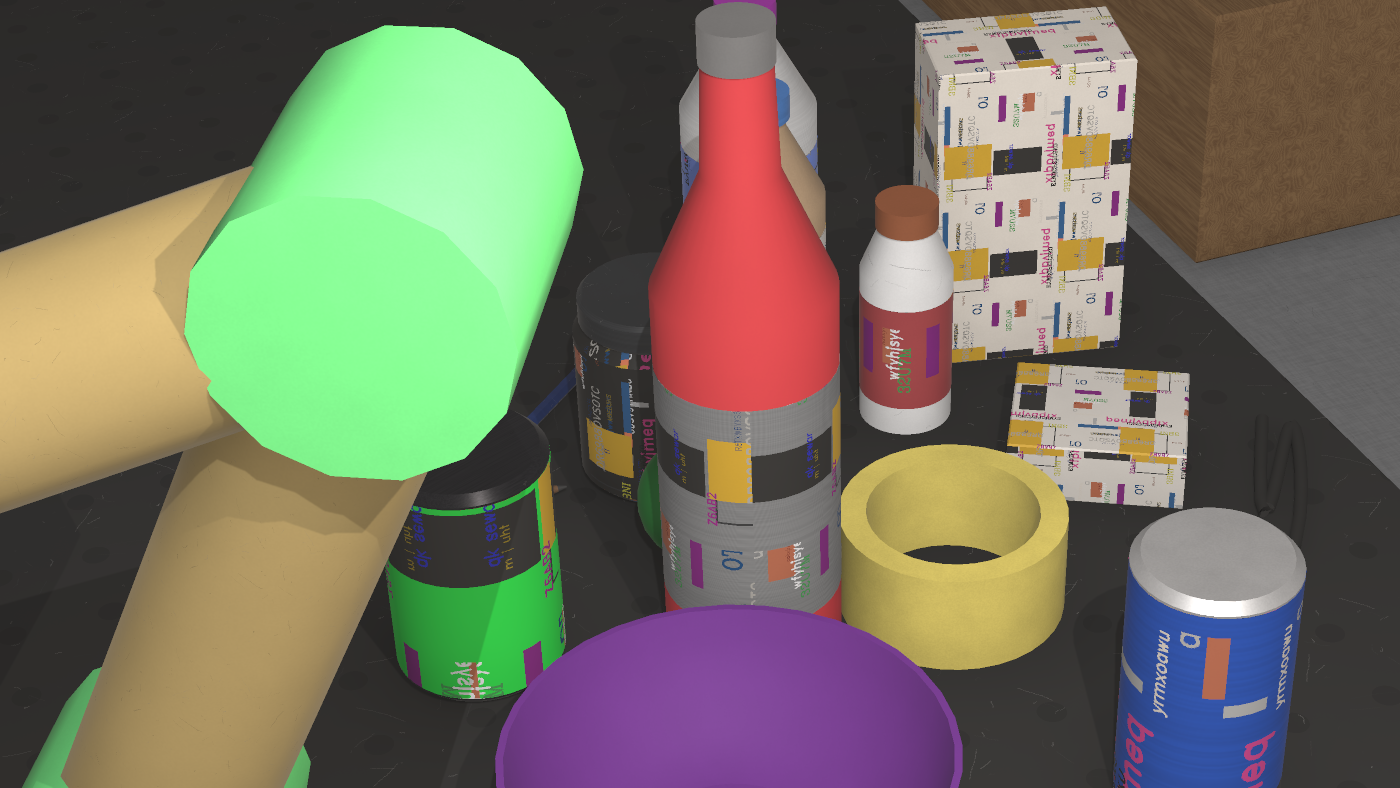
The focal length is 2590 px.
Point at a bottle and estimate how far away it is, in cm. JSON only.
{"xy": [905, 315], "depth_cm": 122.2}
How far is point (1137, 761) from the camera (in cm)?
101.2
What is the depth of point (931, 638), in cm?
110.6
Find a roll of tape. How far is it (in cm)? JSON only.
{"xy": [959, 514], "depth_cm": 117.6}
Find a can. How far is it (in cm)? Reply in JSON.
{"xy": [481, 570], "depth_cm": 106.4}
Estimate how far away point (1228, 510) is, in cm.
99.9
